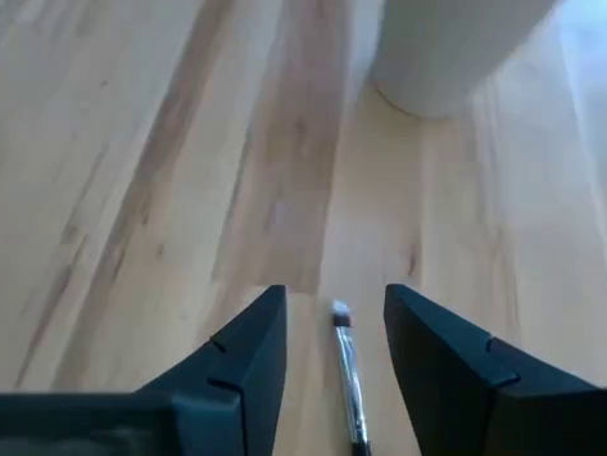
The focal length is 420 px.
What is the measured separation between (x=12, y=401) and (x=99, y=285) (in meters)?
0.141

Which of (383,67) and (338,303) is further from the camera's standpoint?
(383,67)

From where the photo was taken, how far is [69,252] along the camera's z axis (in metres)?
0.167

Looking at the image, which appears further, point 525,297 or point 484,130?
point 484,130

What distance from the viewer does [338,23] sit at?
0.250 metres

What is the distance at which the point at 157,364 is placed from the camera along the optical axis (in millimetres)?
153

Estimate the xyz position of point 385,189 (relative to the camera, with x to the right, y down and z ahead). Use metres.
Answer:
(0.040, -0.019, 0.201)

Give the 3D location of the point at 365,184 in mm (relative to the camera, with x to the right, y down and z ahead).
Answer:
(30, -21, 200)

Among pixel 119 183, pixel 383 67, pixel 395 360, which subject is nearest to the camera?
pixel 395 360

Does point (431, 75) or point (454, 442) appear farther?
point (431, 75)

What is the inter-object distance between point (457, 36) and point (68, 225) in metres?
0.181

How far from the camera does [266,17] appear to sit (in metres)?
0.243

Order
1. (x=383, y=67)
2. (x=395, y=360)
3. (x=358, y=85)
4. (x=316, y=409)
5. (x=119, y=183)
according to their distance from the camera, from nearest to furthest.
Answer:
(x=395, y=360) < (x=316, y=409) < (x=119, y=183) < (x=383, y=67) < (x=358, y=85)

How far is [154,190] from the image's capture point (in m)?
0.184

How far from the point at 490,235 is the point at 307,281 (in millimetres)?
92

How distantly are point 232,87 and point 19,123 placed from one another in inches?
3.99

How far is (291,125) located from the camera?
210 mm

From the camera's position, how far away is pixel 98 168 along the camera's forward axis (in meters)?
0.185

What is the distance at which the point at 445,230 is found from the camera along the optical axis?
0.639ft

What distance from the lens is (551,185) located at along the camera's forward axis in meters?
0.216

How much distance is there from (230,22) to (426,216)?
15.7 centimetres

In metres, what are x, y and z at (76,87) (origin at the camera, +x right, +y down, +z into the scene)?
(-0.112, -0.069, 0.203)

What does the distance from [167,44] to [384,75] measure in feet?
0.387
